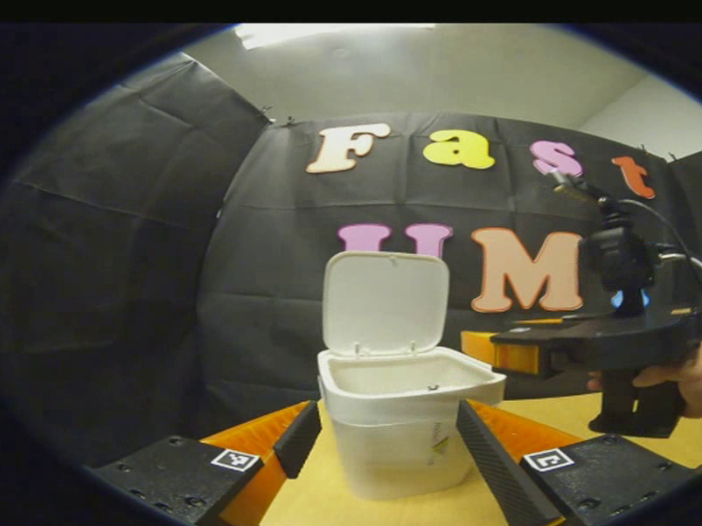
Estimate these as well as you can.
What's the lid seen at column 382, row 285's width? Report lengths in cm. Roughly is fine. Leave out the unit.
20
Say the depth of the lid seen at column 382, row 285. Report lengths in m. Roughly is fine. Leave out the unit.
0.42
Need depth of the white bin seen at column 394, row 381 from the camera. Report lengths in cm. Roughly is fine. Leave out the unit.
43
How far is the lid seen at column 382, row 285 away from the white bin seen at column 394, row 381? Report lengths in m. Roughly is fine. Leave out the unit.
0.18
